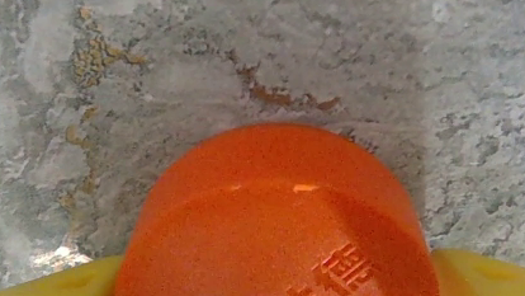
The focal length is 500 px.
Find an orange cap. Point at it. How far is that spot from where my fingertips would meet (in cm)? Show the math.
Where the fingertips would meet: at (285, 276), depth ≈ 9.3 cm
Orange cap: at (275, 271), depth ≈ 7.4 cm
Ahead = object depth − fingertip depth = 7.4 − 9.3 = -1.9 cm
Right of the fingertips ≈ -0.2 cm
Down from the fingertips ≈ -0.8 cm
Straight-line distance = √(ahead² + right² + down²) = √((-1.9)² + (-0.2)² + (-0.8)²) = 2.1 cm
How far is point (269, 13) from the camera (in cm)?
7.8
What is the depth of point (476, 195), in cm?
9.0
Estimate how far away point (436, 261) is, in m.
0.088
